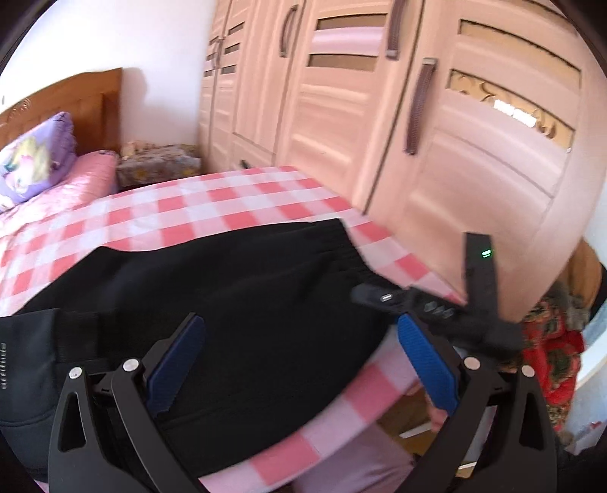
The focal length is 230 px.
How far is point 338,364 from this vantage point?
22.0 cm

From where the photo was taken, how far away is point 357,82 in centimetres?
42.8

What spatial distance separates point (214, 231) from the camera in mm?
365

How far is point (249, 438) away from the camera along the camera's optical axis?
0.477 ft

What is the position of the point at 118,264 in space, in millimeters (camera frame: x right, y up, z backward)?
(-241, -19, -237)

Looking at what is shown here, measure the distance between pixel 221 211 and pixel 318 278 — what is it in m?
0.237

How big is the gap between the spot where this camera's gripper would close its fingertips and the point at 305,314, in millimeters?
127

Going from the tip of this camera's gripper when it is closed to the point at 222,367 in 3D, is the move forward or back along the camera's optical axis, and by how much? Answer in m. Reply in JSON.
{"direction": "forward", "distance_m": 0.060}

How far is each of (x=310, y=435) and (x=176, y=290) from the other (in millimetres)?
202

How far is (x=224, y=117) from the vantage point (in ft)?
3.404

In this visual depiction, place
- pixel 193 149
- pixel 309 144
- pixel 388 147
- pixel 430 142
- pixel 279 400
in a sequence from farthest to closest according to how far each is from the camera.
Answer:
pixel 193 149 → pixel 309 144 → pixel 388 147 → pixel 430 142 → pixel 279 400

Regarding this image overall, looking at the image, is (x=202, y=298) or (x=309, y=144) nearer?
(x=202, y=298)

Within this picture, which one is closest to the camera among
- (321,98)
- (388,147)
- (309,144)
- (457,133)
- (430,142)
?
(457,133)

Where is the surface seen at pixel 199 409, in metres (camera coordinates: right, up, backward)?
(-0.090, -0.139, -0.154)

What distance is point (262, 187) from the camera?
515 mm

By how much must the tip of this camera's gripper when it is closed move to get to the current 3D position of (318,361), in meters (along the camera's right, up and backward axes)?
(0.016, -0.079, -0.087)

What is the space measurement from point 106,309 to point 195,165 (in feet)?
4.436

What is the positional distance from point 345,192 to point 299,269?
0.339m

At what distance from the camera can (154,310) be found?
20.6cm

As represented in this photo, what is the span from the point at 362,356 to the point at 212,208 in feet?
1.167

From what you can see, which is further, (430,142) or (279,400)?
(430,142)

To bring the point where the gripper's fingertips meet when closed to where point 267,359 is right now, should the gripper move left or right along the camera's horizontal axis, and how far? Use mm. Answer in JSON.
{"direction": "left", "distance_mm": 34}

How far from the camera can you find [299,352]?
0.221 metres

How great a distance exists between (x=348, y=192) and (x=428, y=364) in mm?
519

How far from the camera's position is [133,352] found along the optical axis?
167mm

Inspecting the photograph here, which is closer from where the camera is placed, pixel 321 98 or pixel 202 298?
pixel 202 298

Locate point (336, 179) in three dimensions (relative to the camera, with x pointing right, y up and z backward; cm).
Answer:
(8.6, 17.8, -57.5)
